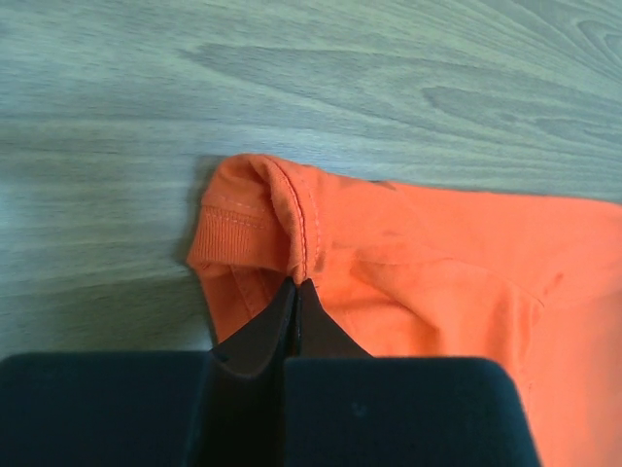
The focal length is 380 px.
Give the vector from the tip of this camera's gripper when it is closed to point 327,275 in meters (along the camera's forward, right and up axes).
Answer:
(0.029, 0.012, -0.001)

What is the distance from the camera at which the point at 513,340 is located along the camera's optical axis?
0.264 meters

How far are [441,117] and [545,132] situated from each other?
0.114m

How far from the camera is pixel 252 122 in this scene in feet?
0.492

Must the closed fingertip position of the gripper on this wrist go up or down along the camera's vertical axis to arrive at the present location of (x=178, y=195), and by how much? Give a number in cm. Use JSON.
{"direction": "up", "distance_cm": 3.2}

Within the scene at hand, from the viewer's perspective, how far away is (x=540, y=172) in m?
0.273

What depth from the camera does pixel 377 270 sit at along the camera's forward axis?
0.643 ft

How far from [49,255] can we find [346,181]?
4.67 inches

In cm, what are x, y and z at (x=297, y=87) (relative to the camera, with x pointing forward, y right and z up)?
(15.9, -0.7, 6.4)

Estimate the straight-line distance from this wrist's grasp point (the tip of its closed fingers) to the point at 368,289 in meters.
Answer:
0.059

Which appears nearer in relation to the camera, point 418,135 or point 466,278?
point 418,135

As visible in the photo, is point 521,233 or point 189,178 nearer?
point 189,178

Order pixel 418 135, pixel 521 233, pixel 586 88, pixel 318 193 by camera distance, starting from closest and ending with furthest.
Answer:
pixel 318 193 < pixel 418 135 < pixel 521 233 < pixel 586 88

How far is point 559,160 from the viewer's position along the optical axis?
28.5 cm

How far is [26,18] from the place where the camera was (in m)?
0.109

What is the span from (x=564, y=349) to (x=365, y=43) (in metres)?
0.302

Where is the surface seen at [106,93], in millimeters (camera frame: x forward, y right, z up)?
(122, -67, 47)

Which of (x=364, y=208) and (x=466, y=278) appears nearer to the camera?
(x=364, y=208)

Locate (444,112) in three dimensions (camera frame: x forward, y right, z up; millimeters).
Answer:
(210, 72, 70)

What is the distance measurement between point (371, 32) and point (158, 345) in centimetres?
16.4

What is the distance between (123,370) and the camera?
0.033 m

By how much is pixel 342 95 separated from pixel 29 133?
4.69 inches

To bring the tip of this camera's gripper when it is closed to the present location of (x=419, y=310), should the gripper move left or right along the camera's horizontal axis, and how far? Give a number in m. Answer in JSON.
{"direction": "right", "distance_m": 0.065}

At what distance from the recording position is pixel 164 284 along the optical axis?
139 mm

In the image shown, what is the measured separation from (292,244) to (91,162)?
0.072 metres

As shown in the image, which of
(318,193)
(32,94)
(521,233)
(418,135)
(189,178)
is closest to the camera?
(32,94)

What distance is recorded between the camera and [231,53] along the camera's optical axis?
5.60 inches
